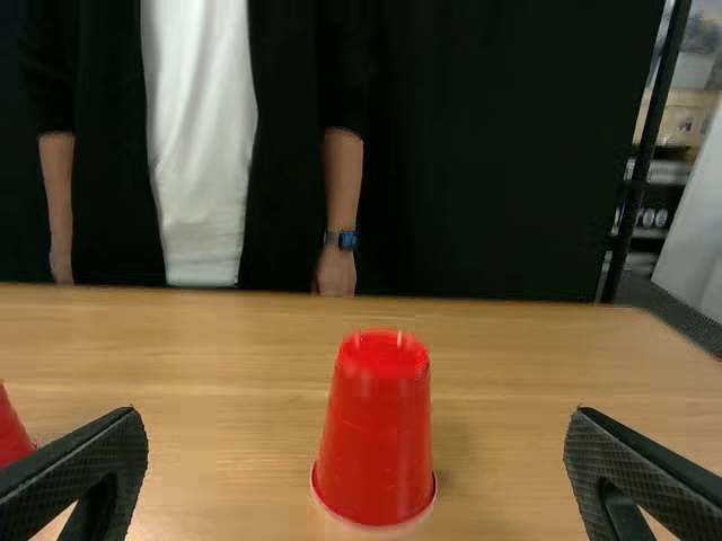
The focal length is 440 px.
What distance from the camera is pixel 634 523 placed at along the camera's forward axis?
0.08 m

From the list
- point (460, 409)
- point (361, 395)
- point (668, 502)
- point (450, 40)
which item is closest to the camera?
point (668, 502)

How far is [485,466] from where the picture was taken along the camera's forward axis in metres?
0.35

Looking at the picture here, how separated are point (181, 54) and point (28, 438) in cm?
48.6

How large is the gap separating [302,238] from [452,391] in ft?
1.16

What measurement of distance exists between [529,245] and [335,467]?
2.625 ft

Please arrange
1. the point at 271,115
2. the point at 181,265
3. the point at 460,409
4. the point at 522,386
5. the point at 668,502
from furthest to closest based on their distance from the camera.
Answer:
1. the point at 181,265
2. the point at 271,115
3. the point at 522,386
4. the point at 460,409
5. the point at 668,502

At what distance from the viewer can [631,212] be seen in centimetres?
104.6

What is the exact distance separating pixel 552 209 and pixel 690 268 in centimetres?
132.7

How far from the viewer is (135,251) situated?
670 mm

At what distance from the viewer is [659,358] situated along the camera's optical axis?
1.703 feet

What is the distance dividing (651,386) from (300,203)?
50.8 cm

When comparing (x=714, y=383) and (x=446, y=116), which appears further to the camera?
(x=446, y=116)

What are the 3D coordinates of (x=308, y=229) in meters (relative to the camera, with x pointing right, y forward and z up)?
(-0.071, 0.693, 0.068)

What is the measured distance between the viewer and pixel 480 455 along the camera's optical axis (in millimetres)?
364

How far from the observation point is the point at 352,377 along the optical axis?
0.915 feet

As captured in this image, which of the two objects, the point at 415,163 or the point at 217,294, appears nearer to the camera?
the point at 217,294

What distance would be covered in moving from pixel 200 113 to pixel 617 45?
77.8cm

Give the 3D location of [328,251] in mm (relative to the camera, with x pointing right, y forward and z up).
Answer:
(-41, 717, 34)

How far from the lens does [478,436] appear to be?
38.5 centimetres

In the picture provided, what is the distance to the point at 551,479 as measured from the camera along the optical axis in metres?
0.34

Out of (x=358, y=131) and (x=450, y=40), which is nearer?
(x=358, y=131)

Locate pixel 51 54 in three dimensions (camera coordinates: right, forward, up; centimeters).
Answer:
(-44.4, 63.5, 32.0)
